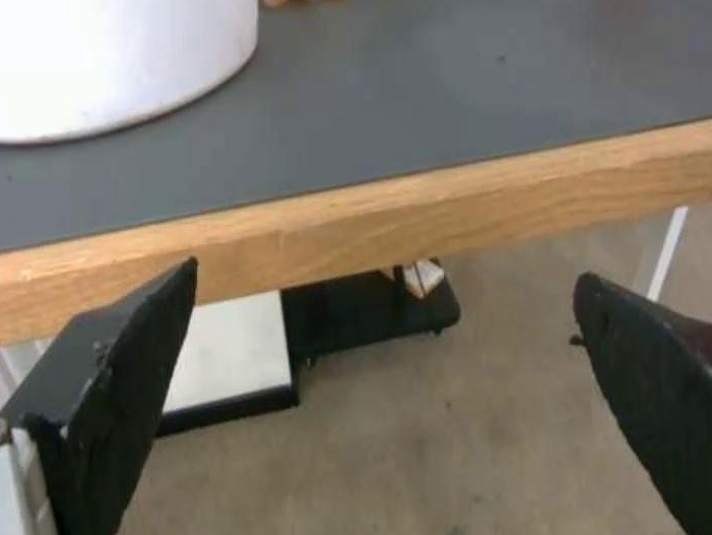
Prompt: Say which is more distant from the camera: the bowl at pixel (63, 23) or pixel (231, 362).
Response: pixel (231, 362)

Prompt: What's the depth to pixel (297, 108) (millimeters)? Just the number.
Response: 267

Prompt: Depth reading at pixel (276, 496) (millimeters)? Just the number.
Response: 989

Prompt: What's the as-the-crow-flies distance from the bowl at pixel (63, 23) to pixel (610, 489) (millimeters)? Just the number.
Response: 1048

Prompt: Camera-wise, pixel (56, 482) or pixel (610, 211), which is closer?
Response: pixel (56, 482)

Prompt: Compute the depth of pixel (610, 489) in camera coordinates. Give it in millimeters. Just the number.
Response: 959

